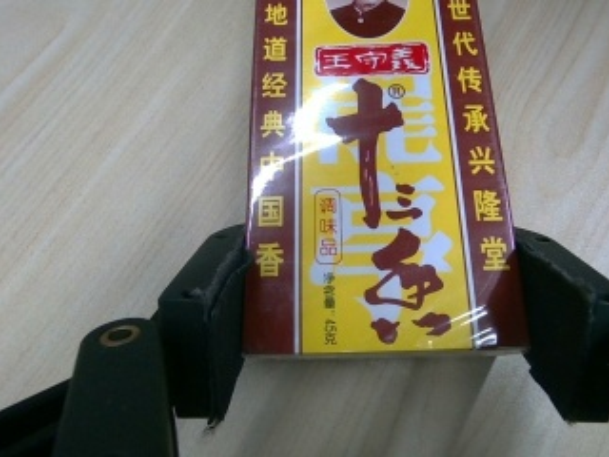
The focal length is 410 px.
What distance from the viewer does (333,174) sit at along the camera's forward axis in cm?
8.4

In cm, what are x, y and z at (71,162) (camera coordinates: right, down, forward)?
(-6.9, -1.9, 12.9)

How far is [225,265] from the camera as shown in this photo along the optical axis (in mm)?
74

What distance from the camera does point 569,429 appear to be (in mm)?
94

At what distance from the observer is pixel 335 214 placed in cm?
8.1

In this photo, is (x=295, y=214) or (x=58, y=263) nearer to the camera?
(x=295, y=214)

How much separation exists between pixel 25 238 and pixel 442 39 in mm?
123

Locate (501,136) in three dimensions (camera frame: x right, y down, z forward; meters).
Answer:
(0.059, -0.027, 0.118)

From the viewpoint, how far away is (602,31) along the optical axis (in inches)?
4.90

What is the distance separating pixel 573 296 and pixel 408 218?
0.102 ft

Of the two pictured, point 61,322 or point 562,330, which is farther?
point 61,322

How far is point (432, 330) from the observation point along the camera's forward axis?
7.3cm

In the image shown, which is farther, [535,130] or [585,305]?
[535,130]

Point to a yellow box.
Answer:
(375, 181)

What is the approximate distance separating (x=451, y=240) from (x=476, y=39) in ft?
0.158

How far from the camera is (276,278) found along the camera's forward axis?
0.258 feet

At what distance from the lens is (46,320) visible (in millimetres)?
115

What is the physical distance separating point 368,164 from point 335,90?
0.019m
